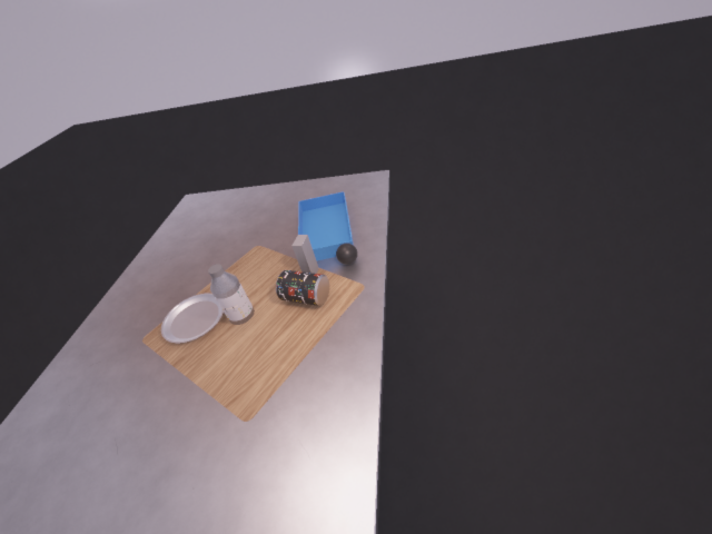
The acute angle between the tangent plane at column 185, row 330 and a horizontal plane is 0 degrees.
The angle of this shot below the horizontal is 41 degrees.
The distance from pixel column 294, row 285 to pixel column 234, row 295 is 5.3 in.
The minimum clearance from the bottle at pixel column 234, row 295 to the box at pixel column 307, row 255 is 5.7 in.
